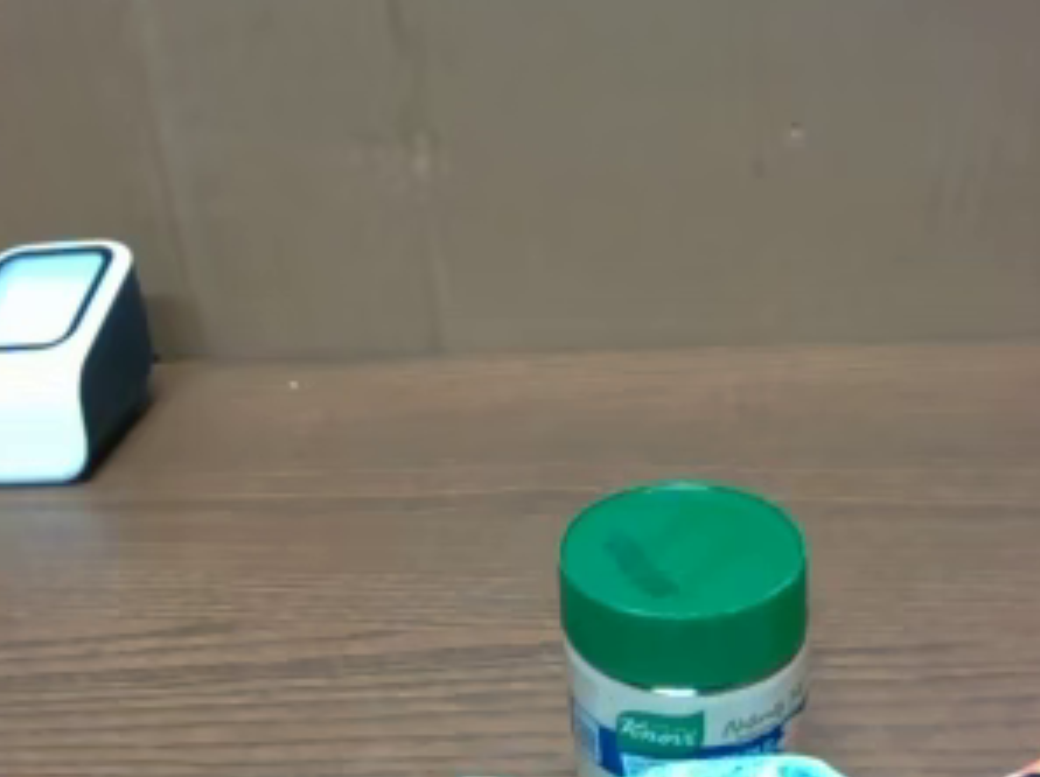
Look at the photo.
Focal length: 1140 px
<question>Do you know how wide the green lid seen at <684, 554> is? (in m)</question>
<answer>The green lid seen at <684, 554>: about 0.060 metres.</answer>
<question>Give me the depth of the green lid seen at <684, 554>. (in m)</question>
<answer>Its depth is about 0.298 metres.</answer>
